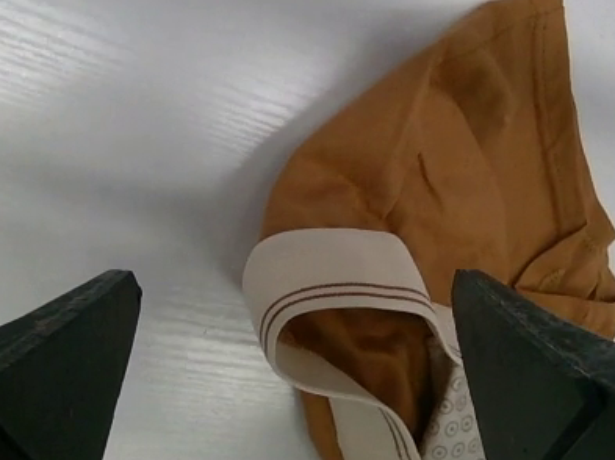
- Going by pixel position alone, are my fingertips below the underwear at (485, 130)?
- yes
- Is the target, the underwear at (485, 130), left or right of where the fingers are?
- right
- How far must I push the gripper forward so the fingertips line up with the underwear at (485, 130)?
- about 10 centimetres
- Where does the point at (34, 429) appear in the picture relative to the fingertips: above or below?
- below
